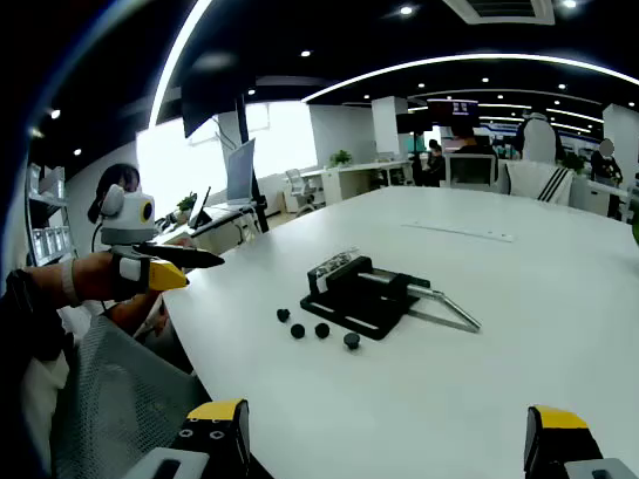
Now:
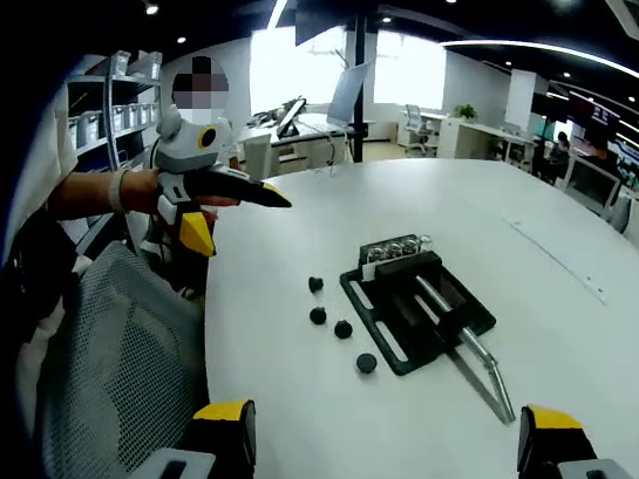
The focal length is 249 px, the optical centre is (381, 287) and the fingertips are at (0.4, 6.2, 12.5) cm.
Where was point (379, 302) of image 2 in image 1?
[338, 304]
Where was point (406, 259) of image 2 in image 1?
[345, 266]
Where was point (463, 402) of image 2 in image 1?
[436, 335]
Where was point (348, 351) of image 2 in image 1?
[332, 342]
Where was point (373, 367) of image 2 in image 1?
[357, 340]
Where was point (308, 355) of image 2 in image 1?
[301, 358]
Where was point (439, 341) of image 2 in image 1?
[396, 304]
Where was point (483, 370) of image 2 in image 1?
[439, 306]
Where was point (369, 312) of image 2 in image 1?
[334, 313]
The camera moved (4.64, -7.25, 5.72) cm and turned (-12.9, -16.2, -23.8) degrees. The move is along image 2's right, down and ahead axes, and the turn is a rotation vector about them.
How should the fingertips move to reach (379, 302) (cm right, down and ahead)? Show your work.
In image 1: (338, 304)
Lens distortion: small
Corrected for the turn = (338, 304) rotated by (12.9, 16.2, 23.8) degrees = (416, 245)
Parallax in y = 245 - 302 = -57 px
Pixels from centre = 245 - 287 = -42 px
Depth = (focal length * move down - pixels from centre * move ahead) / parallax = (249 * (-7.25) - (-42) * 5.72) / (-57) = (-1805.25 - (-240.24)) / (-57) = -1565.01 / (-57) = 27.5 cm
Right of the camera = (x - centre x) * depth / focal length = (379 - 381) * 27.5 / 249 = -0.2 cm
Down from the camera = (y - centre y) * depth / focal length = (302 - 287) * 27.5 / 249 = 1.7 cm
Offset = (right, down, depth) - fingertips = (-0.2, 1.7, 27.5) - (0.4, 6.2, 12.5) = (-0.6, -4.5, 15.0) cm
Is that point where the fingertips would close? no
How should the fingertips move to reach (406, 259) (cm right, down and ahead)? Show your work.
In image 1: (345, 266)
Lens distortion: small
Corrected for the turn = (345, 266) rotated by (12.9, 16.2, 23.8) degrees = (438, 210)
Parallax in y = 210 - 259 = -49 px
Pixels from centre = 210 - 287 = -77 px
Depth = (focal length * move down - pixels from centre * move ahead) / parallax = (249 * (-7.25) - (-77) * 5.72) / (-49) = (-1805.25 - (-440.44)) / (-49) = -1364.81 / (-49) = 27.9 cm
Right of the camera = (x - centre x) * depth / focal length = (406 - 381) * 27.9 / 249 = 2.8 cm
Down from the camera = (y - centre y) * depth / focal length = (259 - 287) * 27.9 / 249 = -3.1 cm
Offset = (right, down, depth) - fingertips = (2.8, -3.1, 27.9) - (0.4, 6.2, 12.5) = (2.4, -9.3, 15.4) cm
Is that point where the fingertips would close? no
